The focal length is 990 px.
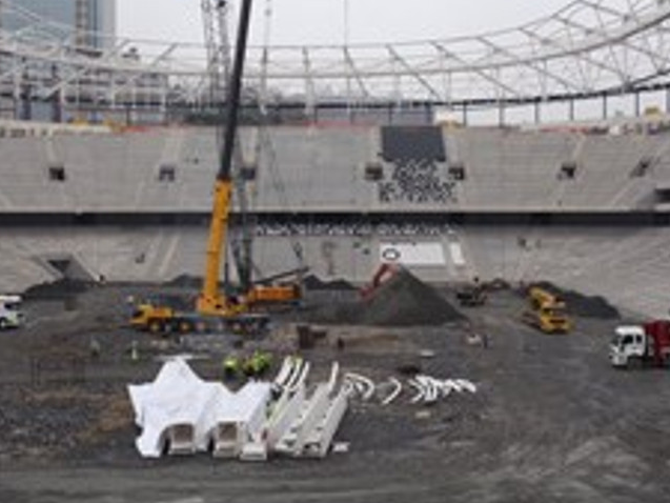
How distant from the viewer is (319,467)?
62.1ft

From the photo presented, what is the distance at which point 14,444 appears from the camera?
67.3 ft

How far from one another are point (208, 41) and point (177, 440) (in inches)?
1177

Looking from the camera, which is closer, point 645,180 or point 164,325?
point 164,325

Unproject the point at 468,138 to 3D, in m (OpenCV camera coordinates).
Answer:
(9.73, -8.24, 72.41)

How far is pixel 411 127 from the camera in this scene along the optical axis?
7497 centimetres

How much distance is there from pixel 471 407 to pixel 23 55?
53.4m

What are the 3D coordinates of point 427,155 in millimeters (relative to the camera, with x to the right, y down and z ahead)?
(6594, -6859, 70797)

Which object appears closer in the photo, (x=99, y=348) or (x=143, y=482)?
(x=143, y=482)

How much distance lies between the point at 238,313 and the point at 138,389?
15551mm

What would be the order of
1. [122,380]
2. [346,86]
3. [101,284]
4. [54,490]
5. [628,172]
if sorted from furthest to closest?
[346,86], [628,172], [101,284], [122,380], [54,490]

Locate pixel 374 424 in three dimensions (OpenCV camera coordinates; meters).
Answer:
(0.91, 3.94, 22.59)

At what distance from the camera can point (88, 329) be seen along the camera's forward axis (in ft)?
126

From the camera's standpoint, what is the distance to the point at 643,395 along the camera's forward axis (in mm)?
26190

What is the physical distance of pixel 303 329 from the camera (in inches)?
1373

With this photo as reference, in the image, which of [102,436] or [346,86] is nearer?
[102,436]

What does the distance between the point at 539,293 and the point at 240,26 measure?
18231 millimetres

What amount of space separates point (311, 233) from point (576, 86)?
75.2ft

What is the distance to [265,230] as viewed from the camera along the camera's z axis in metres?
64.3

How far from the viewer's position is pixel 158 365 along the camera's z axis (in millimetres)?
30872

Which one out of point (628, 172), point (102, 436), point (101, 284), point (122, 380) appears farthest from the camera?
point (628, 172)

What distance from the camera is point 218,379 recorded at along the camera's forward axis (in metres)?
28.5

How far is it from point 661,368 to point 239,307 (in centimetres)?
1683
